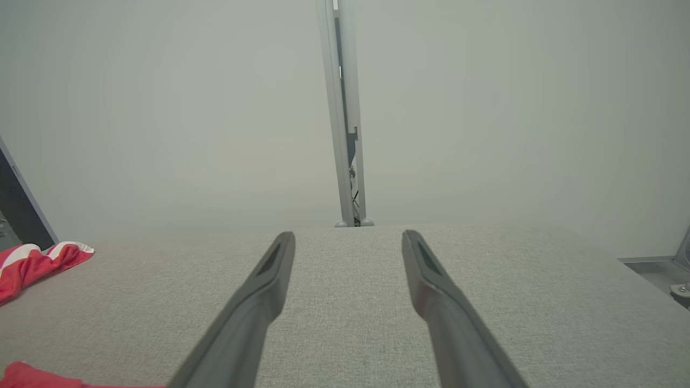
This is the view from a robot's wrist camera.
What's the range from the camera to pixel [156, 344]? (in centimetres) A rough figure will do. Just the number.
25
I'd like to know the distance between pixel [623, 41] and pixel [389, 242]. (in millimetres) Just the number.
670
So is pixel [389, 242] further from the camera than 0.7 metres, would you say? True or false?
False
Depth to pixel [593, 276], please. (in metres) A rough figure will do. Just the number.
0.30
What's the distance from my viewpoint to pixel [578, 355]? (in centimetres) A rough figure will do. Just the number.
21
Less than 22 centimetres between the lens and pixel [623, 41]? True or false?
False
